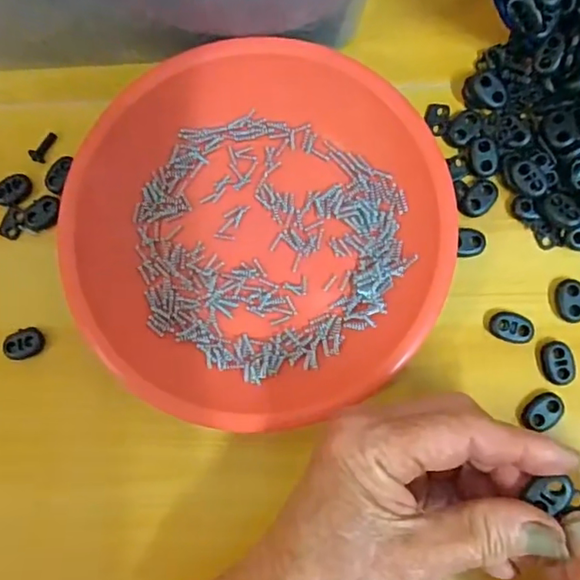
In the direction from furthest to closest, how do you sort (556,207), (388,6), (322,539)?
(388,6), (556,207), (322,539)

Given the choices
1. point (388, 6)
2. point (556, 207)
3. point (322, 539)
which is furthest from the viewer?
point (388, 6)

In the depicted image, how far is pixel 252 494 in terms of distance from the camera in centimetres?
28.5

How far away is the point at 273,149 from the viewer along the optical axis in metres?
0.30

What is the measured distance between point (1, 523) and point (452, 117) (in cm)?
32.3

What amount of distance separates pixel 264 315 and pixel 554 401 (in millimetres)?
154

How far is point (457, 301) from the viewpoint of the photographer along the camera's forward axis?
295 millimetres

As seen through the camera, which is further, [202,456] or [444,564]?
[202,456]

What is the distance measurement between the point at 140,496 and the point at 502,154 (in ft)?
0.86

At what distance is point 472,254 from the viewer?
295 mm

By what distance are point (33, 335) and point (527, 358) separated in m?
0.26

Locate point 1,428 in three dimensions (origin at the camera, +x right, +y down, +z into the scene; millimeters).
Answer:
(-156, 75, 301)

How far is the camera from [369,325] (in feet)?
0.93

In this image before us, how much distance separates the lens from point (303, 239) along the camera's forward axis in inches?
11.70

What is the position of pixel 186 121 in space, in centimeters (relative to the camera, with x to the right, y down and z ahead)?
(-5.7, -9.3, 30.6)

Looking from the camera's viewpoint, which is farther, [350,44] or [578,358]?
[350,44]

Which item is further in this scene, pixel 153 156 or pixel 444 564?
pixel 153 156

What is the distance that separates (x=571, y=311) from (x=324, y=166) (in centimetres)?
14.9

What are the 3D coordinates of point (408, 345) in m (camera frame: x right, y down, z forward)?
(0.058, 0.027, 0.272)

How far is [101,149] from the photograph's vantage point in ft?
0.95

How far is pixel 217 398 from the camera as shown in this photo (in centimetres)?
27.5

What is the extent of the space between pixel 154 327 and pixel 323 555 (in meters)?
0.14

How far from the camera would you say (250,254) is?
0.981 ft
